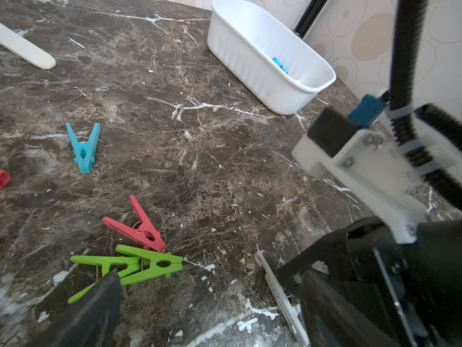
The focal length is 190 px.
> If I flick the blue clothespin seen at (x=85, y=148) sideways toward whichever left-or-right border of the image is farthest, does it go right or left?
right
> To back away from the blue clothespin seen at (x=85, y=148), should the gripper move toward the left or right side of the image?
right
